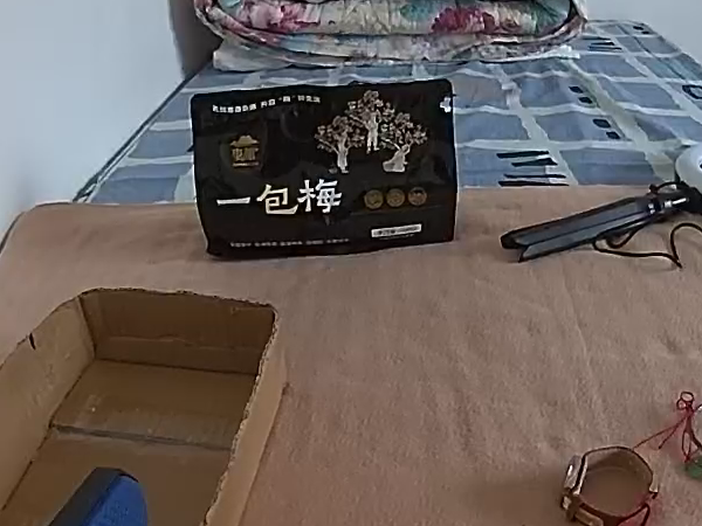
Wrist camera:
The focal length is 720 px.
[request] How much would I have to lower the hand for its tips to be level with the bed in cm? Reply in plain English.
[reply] The drop is 22.8 centimeters.
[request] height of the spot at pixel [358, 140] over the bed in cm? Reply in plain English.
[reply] It's 10.6 centimeters up.
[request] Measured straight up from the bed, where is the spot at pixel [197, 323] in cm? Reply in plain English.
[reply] It's 4.8 centimeters up.
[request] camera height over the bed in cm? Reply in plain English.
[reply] It's 32.5 centimeters up.
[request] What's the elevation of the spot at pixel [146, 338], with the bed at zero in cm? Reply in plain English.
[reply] It's 3.4 centimeters up.
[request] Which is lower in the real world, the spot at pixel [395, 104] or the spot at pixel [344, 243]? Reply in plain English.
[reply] The spot at pixel [344, 243] is lower.
